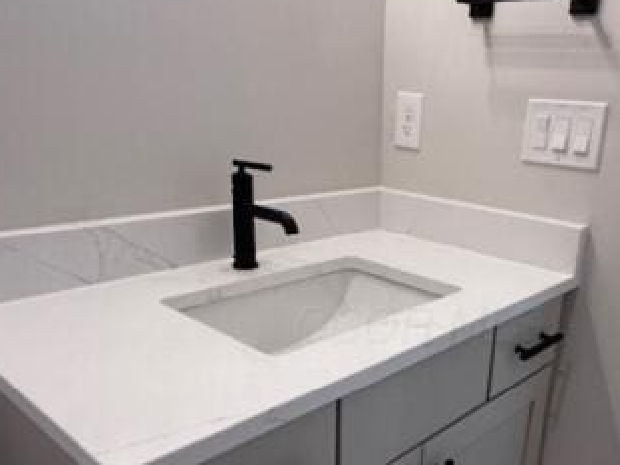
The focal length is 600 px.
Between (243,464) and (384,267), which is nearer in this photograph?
(243,464)

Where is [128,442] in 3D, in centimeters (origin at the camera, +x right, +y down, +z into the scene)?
(-18, 21, 60)

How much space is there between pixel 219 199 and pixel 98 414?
25.9 inches

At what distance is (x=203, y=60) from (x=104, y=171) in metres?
0.28

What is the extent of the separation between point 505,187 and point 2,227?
3.07 ft

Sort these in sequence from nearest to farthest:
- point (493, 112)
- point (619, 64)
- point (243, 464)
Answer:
point (243, 464) < point (619, 64) < point (493, 112)

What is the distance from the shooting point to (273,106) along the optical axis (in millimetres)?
1330

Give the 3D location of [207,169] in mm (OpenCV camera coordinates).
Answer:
(-188, -113, 1249)

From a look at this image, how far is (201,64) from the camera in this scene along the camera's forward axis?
1211mm

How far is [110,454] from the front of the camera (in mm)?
585

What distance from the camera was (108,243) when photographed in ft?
3.69

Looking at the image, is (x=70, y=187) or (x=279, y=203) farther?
(x=279, y=203)

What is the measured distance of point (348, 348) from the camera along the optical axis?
32.1 inches

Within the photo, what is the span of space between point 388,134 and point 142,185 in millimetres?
633

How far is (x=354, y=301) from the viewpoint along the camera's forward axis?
1324 millimetres

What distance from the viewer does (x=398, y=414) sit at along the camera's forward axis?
865 millimetres

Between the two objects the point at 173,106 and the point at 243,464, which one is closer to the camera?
the point at 243,464

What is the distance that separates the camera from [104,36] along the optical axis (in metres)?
1.09

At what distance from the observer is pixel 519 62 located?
1.23 m

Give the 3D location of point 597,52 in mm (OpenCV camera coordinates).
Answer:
(544, -338, 1106)

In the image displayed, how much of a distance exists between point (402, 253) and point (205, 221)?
1.40 ft

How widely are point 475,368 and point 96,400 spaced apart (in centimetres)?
61

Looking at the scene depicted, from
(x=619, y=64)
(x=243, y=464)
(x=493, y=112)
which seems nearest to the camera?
(x=243, y=464)
